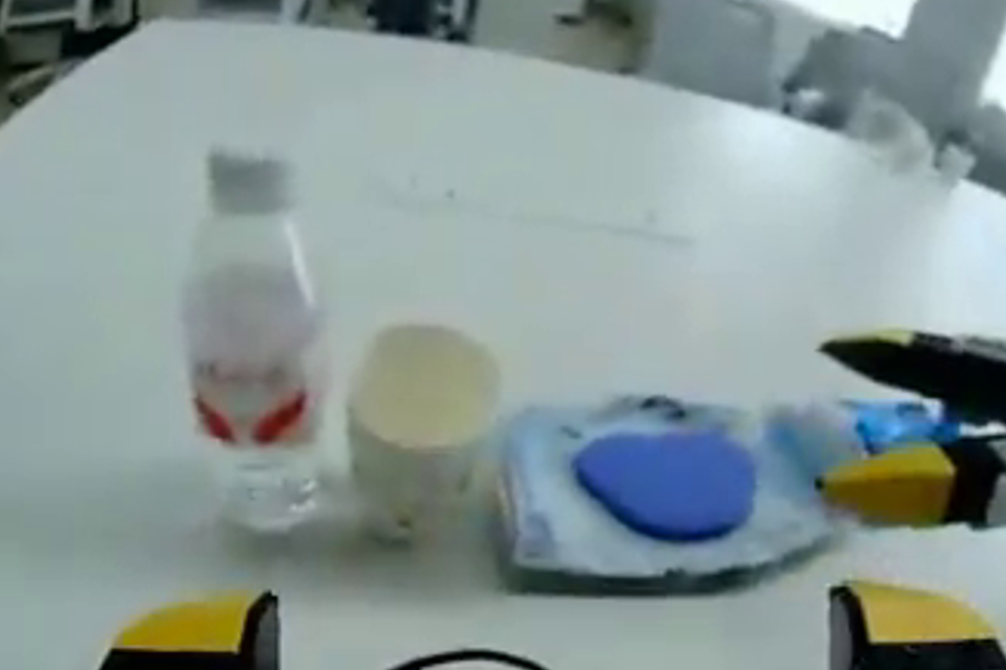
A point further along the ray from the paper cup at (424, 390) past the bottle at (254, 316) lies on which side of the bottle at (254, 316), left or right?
left
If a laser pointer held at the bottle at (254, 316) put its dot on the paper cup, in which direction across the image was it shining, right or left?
right
